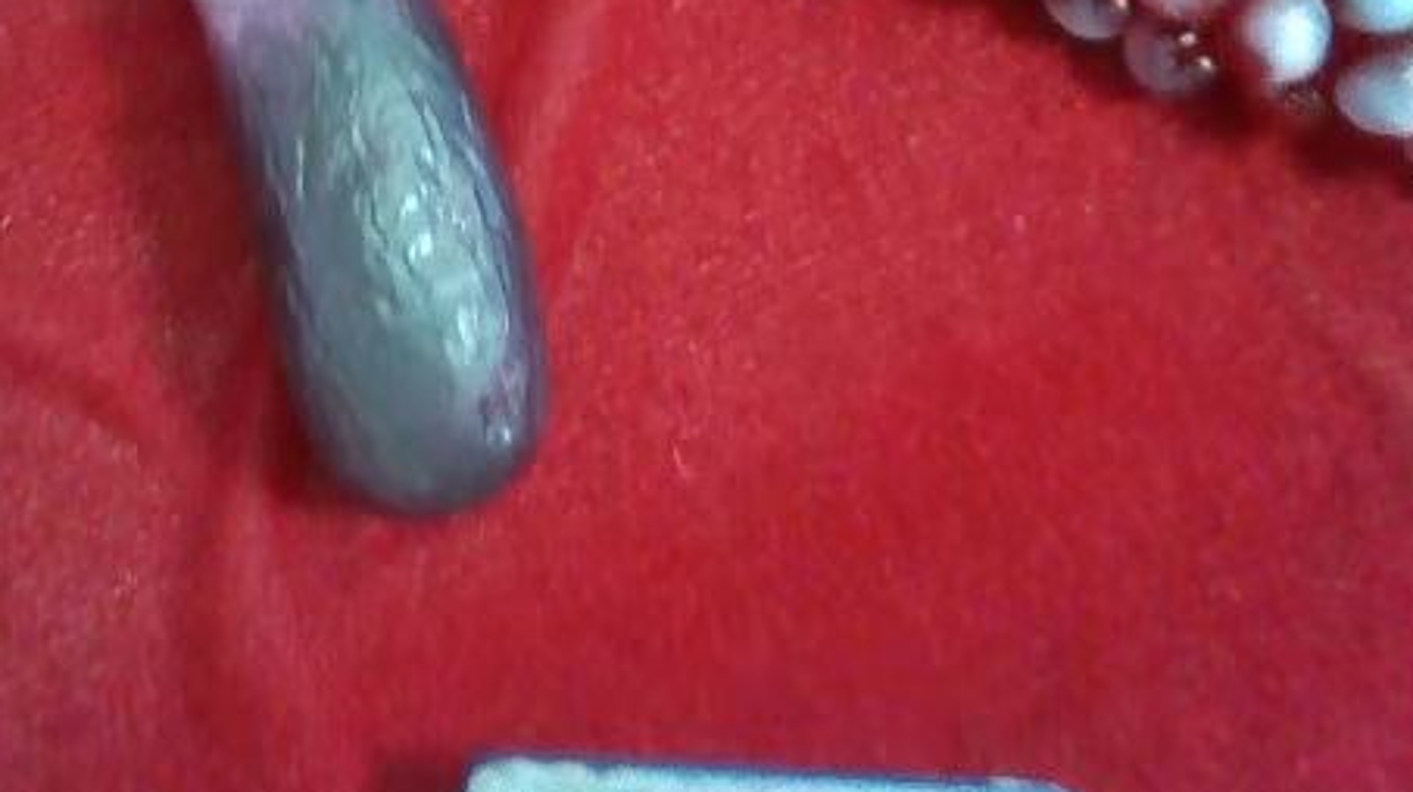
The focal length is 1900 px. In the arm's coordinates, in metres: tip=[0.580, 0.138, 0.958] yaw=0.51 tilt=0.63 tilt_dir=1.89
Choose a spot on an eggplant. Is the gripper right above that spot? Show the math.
Eggplant: pixel (388, 226)
Spot straight below the gripper: (456, 590)
Offset right in the image ≈ -0.013 m
Offset up in the image ≈ 0.055 m
Image right, in the arm's axes = (cos(yaw), sin(yaw)) = (cos(0.51), sin(0.51)) = (0.873, 0.488)
Image up, in the arm's axes = (-sin(yaw), cos(yaw)) = (-0.488, 0.873)
Move = offset right × image right + offset up × image up = -0.013 × (0.873, 0.488) + 0.055 × (-0.488, 0.873) = (-0.038, 0.042) m
New position = tip + move = (0.580, 0.138) + (-0.038, 0.042) = (0.542, 0.180) m
Distance to move = √((-0.038)² + 0.042²) = 0.057 m
Lined up (within 0.02 m)? 0.057 ≥ 0.02, so no
